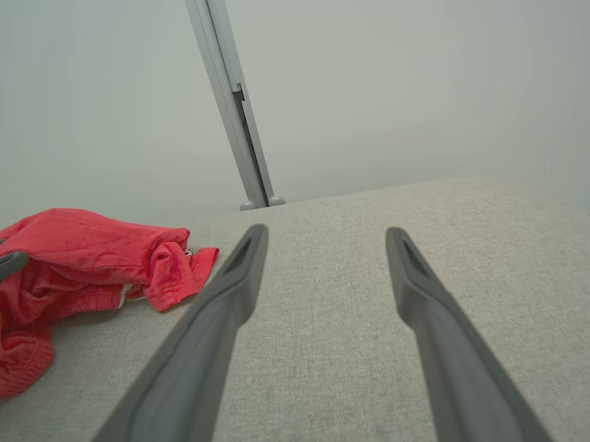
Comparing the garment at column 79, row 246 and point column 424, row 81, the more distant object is point column 424, row 81.
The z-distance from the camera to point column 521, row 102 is 56 cm.
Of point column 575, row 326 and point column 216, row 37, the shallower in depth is point column 575, row 326.
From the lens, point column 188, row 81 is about 60 cm away.
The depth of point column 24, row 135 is 68 cm.
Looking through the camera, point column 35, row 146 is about 69 cm away.
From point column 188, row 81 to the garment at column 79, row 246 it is 46 cm.
